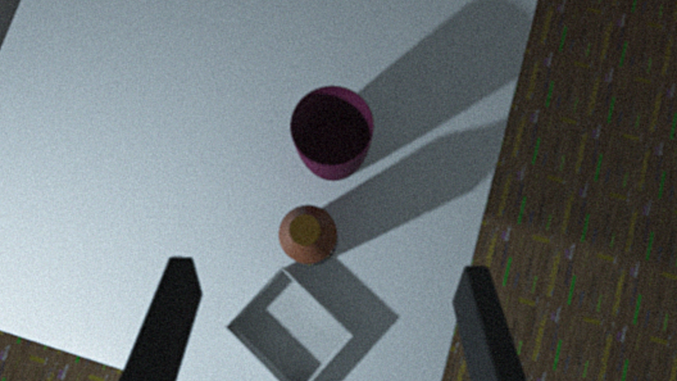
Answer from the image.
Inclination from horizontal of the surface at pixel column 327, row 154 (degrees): 0
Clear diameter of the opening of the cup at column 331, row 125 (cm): 8.7
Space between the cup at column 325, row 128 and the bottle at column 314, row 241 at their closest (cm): 4.2
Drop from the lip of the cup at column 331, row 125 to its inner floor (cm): 9.5
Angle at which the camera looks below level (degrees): 79
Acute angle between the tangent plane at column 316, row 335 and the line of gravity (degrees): 90
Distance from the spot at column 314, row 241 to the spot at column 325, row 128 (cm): 19.8
